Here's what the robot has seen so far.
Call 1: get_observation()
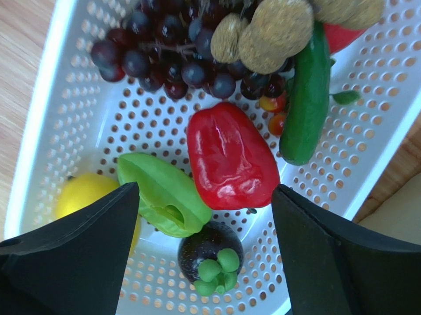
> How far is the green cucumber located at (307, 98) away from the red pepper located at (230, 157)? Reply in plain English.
Straight-line distance, the green cucumber located at (307, 98) to the red pepper located at (230, 157): 7.0 cm.
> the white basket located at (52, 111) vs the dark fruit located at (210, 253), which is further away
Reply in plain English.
Of the two, the white basket located at (52, 111) and the dark fruit located at (210, 253), the farther is the dark fruit.
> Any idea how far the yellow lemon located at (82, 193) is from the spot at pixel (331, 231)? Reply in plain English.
The 3D distance between the yellow lemon located at (82, 193) and the spot at pixel (331, 231) comes to 19.9 cm.
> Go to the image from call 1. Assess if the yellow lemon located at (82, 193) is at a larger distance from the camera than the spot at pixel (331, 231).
yes
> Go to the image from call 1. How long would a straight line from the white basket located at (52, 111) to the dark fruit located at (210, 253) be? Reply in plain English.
The white basket located at (52, 111) and the dark fruit located at (210, 253) sit about 17.0 cm from each other.
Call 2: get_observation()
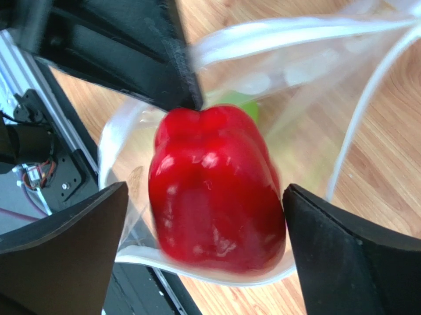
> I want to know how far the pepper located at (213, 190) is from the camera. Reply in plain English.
The distance from the camera to the pepper located at (213, 190) is 12.0 cm.
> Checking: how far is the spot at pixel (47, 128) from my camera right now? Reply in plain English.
The depth of the spot at pixel (47, 128) is 45.5 cm.
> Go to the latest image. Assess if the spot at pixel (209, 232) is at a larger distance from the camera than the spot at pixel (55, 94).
no
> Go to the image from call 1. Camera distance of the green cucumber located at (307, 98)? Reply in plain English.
Measured from the camera, the green cucumber located at (307, 98) is 20.1 cm away.
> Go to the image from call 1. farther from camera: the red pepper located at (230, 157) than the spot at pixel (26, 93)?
no
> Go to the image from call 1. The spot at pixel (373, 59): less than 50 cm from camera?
yes
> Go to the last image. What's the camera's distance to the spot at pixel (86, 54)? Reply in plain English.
Relative to the camera, the spot at pixel (86, 54) sits at a depth of 13.0 cm.
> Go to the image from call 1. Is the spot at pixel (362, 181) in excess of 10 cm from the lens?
yes
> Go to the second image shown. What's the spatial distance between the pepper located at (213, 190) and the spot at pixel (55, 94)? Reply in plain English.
The straight-line distance between the pepper located at (213, 190) and the spot at pixel (55, 94) is 45.0 cm.
